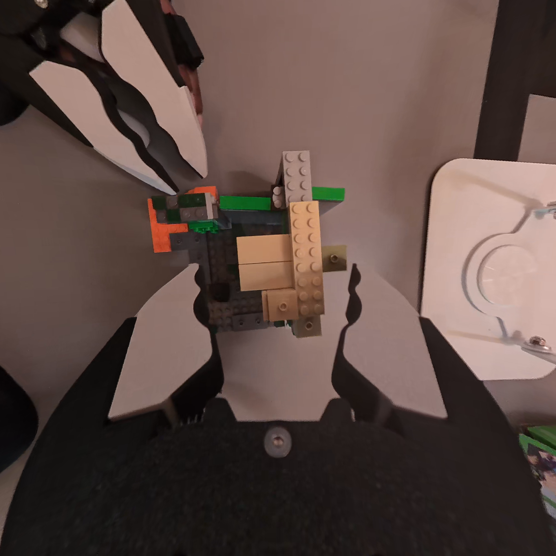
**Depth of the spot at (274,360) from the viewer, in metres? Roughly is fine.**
about 0.23 metres

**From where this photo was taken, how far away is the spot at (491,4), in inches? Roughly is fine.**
about 9 inches

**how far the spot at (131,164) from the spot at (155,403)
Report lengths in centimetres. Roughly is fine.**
about 17 centimetres

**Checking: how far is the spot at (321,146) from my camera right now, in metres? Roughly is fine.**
about 0.22 metres

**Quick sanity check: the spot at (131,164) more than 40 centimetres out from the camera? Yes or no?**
no

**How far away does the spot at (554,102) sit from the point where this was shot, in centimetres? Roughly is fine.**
about 23 centimetres

